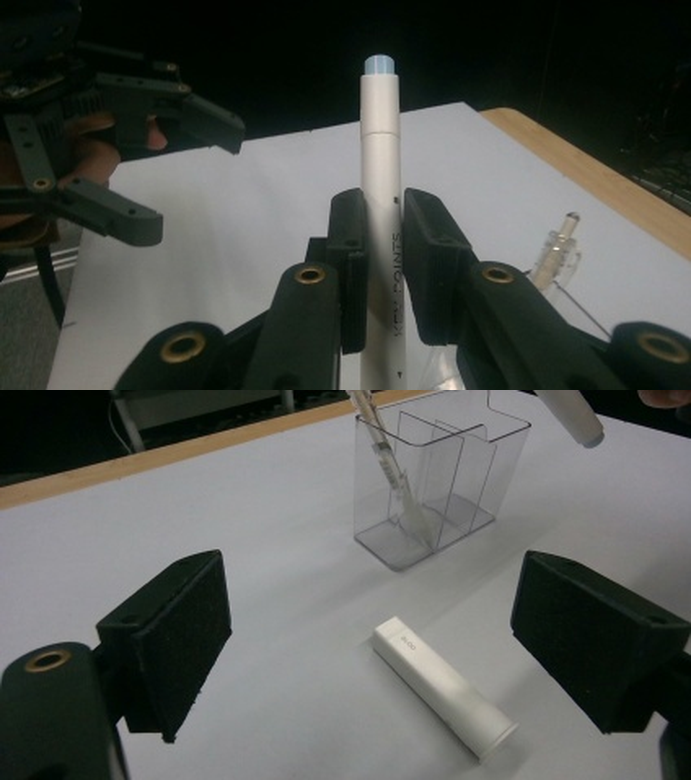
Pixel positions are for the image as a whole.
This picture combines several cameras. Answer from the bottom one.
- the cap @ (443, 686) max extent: 0.09 m.
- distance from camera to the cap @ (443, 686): 0.19 m.
